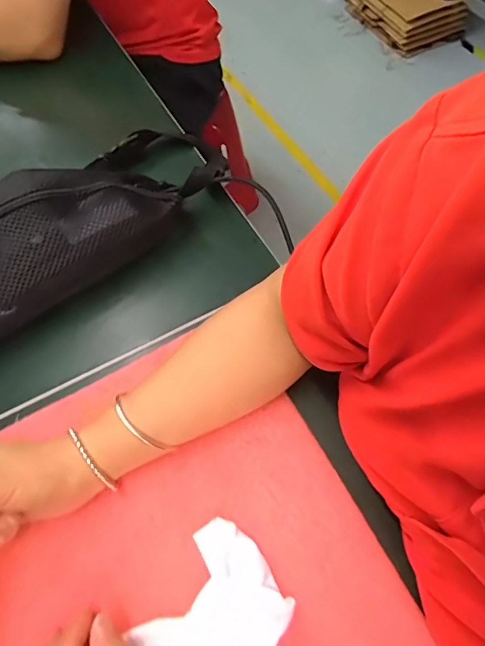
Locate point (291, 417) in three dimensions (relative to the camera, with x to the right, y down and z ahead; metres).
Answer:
(0.045, 0.081, 0.381)

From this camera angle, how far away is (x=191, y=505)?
0.355 meters

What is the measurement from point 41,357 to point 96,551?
0.612 feet

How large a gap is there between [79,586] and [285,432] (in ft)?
0.614

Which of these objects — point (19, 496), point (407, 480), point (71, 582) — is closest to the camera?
point (407, 480)

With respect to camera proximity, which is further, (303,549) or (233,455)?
(233,455)

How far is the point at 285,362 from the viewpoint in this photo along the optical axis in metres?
0.368

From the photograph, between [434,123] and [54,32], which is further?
[54,32]

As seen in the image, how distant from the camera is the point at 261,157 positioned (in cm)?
148.5

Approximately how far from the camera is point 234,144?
4.232ft

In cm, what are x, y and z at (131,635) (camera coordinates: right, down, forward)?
(-7.2, 21.1, 31.3)

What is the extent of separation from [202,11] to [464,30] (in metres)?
1.601

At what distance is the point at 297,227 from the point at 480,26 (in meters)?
1.327

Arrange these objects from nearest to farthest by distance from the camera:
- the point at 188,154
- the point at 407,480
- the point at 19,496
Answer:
the point at 407,480, the point at 19,496, the point at 188,154

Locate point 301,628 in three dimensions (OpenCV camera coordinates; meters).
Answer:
(0.043, 0.209, 0.306)

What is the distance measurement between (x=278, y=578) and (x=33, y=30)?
72.6cm

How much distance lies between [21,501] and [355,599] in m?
0.240

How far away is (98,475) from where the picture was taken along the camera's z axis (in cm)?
33.2

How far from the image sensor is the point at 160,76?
33.14 inches

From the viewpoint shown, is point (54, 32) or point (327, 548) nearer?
point (327, 548)

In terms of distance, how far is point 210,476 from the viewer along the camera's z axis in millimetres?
364

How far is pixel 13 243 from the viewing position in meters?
0.426

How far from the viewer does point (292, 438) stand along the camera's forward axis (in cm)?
37.4
